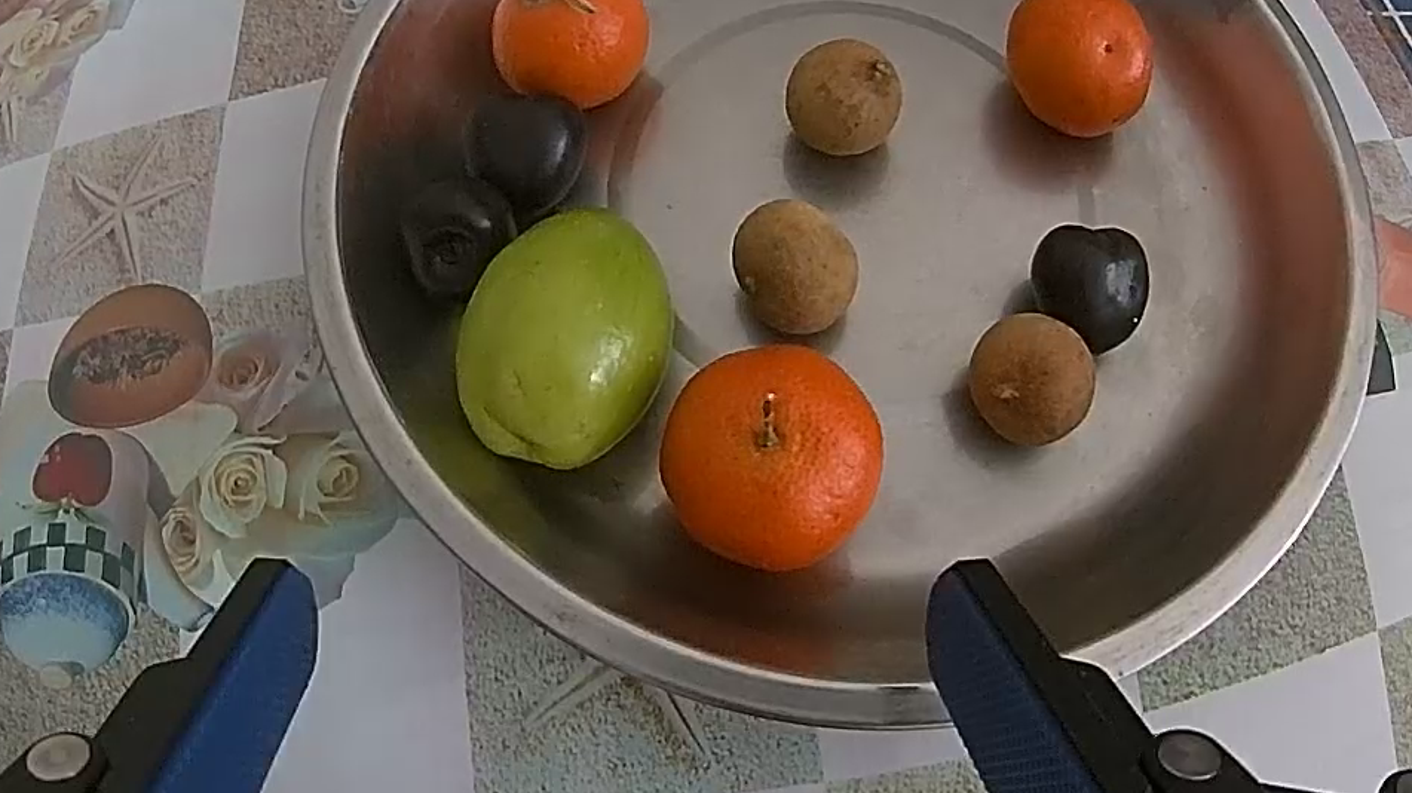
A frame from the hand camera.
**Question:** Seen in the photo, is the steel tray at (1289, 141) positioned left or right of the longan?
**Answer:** right

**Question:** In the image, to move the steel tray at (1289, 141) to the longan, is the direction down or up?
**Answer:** down

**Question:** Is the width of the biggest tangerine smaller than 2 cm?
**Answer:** nope

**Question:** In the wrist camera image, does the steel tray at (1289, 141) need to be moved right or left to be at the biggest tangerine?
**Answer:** left

